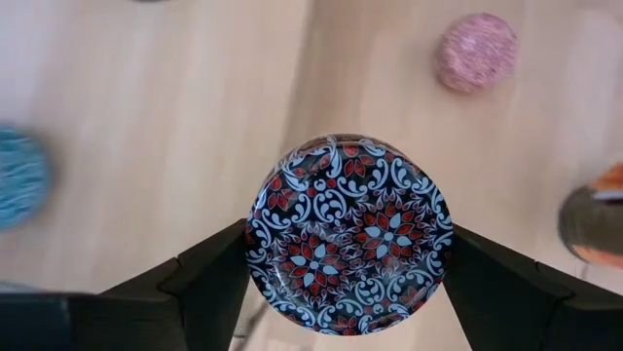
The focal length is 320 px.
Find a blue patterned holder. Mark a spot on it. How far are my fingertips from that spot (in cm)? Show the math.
Where the fingertips would meet: at (343, 234), depth ≈ 11.0 cm
Blue patterned holder: at (24, 170), depth ≈ 15.6 cm
Forward = object depth - fingertip depth = 15.6 - 11.0 = 4.6 cm
Right of the fingertips ≈ -15.5 cm
Down from the fingertips ≈ -2.3 cm
Distance = √(forward² + right² + down²) = √(4.6² + (-15.5)² + (-2.3)²) = 16.3 cm
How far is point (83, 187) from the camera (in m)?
0.175
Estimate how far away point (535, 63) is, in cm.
30.6
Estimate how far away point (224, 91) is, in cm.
17.4
